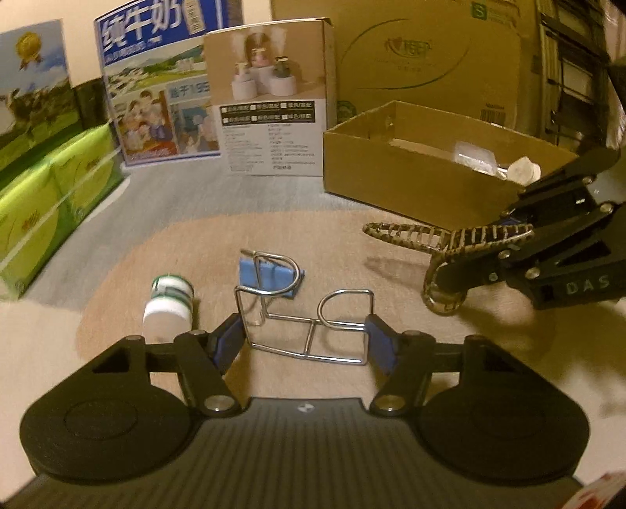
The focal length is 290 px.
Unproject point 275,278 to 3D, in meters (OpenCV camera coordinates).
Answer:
(-0.020, 0.020, 0.191)

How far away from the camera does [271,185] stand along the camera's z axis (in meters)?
0.32

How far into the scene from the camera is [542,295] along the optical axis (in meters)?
0.09

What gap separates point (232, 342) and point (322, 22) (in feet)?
0.93

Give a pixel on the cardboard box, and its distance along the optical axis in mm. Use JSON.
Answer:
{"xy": [390, 172], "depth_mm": 240}

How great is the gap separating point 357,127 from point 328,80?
6.3 cm

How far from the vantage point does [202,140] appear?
0.40 meters

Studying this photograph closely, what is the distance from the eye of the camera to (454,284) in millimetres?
153

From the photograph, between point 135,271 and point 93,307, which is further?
point 135,271

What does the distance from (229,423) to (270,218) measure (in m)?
0.23

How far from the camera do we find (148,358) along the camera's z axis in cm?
8.1

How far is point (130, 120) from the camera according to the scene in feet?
1.22

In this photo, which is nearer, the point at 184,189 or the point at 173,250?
the point at 173,250

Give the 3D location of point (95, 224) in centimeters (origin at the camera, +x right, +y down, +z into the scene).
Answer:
(-25.3, -2.9, 28.5)

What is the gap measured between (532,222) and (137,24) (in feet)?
1.66

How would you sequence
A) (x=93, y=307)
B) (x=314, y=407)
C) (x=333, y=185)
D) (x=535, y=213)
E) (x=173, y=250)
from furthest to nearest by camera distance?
(x=333, y=185), (x=173, y=250), (x=93, y=307), (x=535, y=213), (x=314, y=407)

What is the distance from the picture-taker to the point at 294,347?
16.3 centimetres

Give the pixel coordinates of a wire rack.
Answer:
[309,338]

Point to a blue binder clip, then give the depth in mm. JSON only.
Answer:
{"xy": [270, 275], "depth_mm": 191}

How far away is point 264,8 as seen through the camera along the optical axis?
1.053 ft
